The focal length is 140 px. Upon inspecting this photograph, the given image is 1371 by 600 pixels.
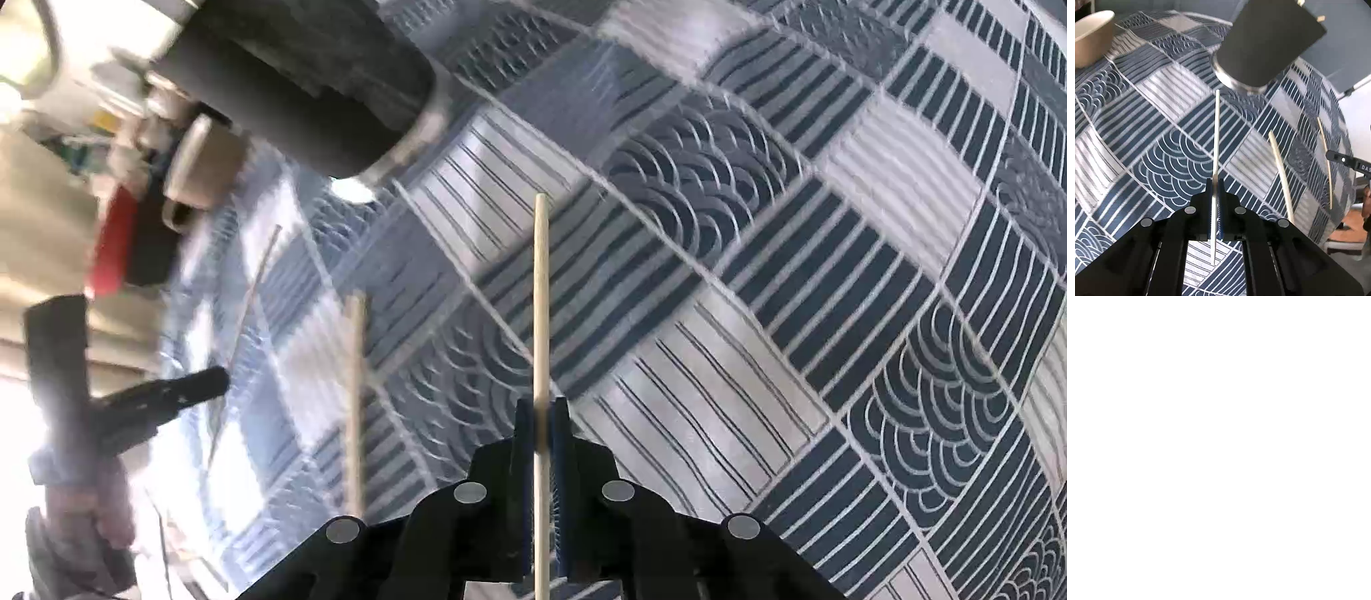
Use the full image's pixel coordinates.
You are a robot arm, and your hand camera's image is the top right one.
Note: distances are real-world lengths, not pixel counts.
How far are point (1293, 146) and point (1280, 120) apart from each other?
5.4 centimetres

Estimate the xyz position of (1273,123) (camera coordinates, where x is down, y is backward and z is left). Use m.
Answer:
(-0.041, -0.231, -0.087)

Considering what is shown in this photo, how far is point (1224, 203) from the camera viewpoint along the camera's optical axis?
93 millimetres

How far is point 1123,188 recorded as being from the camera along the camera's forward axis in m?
0.115

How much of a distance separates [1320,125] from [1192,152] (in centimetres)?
37.1

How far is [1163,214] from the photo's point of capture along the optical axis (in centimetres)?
12.8

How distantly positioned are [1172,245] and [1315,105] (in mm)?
465

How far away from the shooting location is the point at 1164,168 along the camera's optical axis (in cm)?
14.1

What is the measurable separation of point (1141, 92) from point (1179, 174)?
0.114 m

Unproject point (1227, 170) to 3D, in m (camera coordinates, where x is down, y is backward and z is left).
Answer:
(0.028, -0.173, -0.006)

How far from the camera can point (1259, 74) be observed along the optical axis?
0.596 feet

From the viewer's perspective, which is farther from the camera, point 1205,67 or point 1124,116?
point 1205,67

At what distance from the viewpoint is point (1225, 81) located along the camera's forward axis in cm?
20.5

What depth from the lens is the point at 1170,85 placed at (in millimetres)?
167

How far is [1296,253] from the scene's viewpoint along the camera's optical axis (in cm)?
4.6

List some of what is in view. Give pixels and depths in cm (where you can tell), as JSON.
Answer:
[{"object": "beige cup", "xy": [1086, 41]}, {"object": "dark cylindrical utensil holder", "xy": [1268, 43], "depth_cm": 12.7}, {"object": "pale chopstick", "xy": [1216, 136]}]

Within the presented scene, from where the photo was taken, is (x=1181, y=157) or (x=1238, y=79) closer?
(x=1181, y=157)
